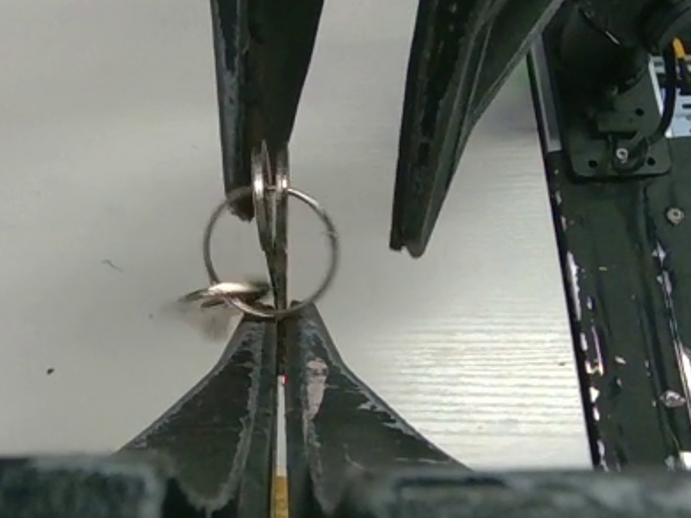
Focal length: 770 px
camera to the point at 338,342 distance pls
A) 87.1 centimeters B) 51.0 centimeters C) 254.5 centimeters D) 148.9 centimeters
B) 51.0 centimeters
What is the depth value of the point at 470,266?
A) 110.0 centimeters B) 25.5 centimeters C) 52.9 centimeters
C) 52.9 centimeters
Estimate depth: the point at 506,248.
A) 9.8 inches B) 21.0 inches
B) 21.0 inches
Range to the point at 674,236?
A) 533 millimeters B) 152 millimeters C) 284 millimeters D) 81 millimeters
A) 533 millimeters
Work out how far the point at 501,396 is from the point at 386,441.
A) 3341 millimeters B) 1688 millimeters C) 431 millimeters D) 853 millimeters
C) 431 millimeters
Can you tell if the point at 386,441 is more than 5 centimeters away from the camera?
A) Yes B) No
A) Yes
